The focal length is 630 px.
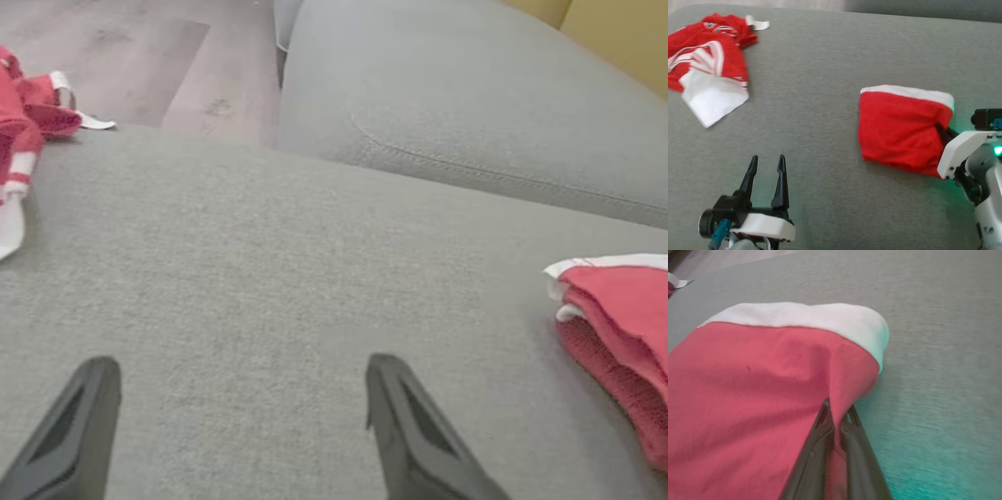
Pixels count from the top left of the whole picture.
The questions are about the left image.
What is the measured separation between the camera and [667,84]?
1169mm

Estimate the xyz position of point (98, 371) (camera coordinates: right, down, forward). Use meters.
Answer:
(-0.037, 0.019, 0.092)

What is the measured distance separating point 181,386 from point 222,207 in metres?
0.13

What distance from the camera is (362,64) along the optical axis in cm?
80.3

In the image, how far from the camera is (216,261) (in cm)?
27.2

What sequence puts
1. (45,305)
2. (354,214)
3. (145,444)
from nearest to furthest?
(145,444)
(45,305)
(354,214)

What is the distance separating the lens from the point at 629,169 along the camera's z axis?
2.240ft

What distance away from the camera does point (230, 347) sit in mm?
227

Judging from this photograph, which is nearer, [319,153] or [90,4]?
[319,153]

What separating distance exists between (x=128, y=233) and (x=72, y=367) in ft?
0.30

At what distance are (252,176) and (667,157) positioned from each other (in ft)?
1.74

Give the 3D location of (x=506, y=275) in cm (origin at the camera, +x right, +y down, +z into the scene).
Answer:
(8.5, 1.4, 32.7)

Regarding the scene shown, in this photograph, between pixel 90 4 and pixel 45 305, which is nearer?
pixel 45 305

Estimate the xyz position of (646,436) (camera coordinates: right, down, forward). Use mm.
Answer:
(112, 68, 234)

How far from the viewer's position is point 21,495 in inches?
2.62

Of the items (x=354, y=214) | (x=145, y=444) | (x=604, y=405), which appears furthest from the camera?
(x=354, y=214)

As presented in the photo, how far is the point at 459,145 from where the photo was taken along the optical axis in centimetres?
64.1

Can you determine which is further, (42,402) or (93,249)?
(93,249)

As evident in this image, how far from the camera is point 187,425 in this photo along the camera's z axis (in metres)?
0.19

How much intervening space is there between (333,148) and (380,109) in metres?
0.07

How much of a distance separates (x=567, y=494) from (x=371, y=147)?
1.519 ft

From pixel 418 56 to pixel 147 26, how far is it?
151.7 centimetres

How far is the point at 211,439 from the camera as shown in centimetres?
18.9
